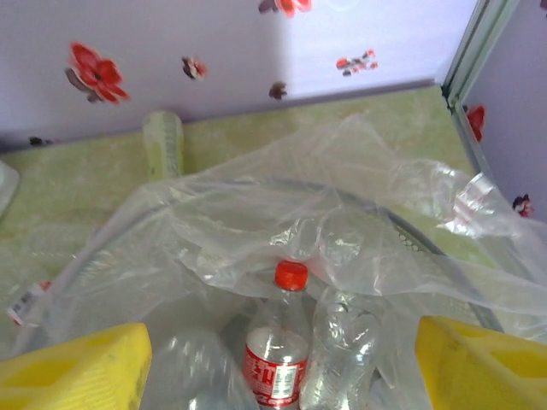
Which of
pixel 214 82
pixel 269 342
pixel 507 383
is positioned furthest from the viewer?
pixel 214 82

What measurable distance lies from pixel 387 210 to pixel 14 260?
571 millimetres

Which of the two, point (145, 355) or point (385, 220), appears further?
point (385, 220)

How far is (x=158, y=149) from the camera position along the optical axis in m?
0.514

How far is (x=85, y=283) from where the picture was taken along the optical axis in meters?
0.191

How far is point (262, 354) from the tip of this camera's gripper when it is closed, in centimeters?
23.3

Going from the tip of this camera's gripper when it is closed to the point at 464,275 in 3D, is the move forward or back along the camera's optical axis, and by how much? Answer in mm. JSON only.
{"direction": "forward", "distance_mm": 74}

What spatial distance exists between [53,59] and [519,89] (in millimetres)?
679

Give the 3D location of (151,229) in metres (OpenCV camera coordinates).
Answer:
(-0.075, 0.014, 0.200)

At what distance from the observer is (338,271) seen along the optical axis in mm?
195

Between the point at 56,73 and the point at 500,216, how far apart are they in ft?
2.024

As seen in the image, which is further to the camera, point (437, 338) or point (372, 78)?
point (372, 78)

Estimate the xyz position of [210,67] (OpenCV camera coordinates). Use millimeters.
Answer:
(-105, -222, 534)

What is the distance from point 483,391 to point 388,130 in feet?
1.745

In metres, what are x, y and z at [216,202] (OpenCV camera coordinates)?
(-0.035, -0.002, 0.198)

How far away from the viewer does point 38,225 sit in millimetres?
552

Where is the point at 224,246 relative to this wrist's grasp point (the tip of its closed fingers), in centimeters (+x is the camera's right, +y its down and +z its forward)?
(-3.3, -1.1, 11.1)

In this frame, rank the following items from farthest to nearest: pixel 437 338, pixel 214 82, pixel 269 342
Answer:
pixel 214 82, pixel 269 342, pixel 437 338

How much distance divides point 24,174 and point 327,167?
0.639 metres

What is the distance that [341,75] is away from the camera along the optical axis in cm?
56.7

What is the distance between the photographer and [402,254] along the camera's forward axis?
183mm

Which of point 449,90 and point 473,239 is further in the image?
point 449,90

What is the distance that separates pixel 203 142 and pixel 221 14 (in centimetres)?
20.7

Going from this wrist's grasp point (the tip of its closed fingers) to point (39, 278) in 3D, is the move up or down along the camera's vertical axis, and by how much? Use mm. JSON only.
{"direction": "down", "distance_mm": 68}

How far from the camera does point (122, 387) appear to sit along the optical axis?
0.079 metres

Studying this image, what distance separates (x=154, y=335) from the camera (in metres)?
0.252

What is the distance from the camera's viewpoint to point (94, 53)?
0.494 metres
